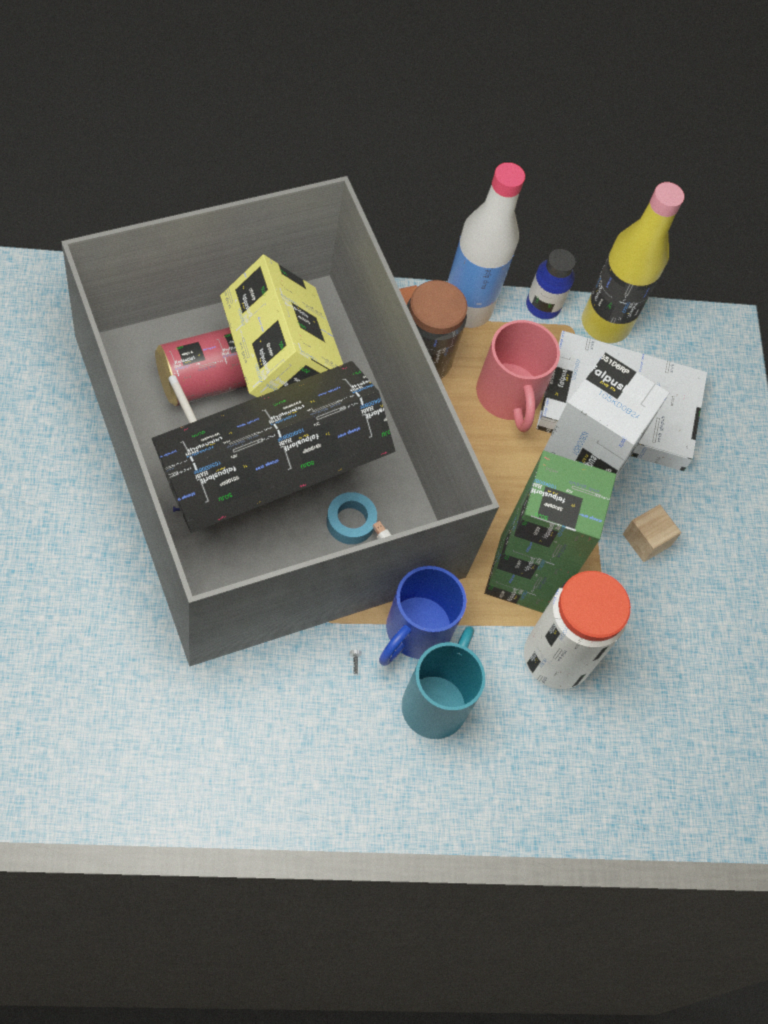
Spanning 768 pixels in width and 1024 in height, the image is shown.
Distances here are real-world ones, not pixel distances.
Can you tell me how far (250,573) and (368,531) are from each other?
128mm

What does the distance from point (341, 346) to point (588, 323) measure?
0.288 metres

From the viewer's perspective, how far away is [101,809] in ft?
4.104

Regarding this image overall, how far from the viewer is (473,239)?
4.626 ft

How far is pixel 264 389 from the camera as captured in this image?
1.296 m

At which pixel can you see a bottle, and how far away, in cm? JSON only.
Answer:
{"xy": [551, 285], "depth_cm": 150.0}

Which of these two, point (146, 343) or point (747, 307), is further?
point (747, 307)

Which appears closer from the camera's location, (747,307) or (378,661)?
(378,661)

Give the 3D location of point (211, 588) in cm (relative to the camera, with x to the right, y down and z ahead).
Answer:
(-17.4, 7.7, 135.6)

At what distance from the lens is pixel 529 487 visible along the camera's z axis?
1.269 metres

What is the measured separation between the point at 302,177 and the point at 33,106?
494mm

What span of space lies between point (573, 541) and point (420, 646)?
0.632ft

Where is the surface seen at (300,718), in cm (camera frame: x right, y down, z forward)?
(-8.2, 20.2, 131.3)

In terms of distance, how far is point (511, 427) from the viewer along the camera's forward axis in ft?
4.877

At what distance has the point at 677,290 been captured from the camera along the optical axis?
2396 millimetres

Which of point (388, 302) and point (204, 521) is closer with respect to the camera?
point (204, 521)

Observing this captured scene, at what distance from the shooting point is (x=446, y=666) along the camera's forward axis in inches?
51.76

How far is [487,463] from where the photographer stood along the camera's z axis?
1463mm
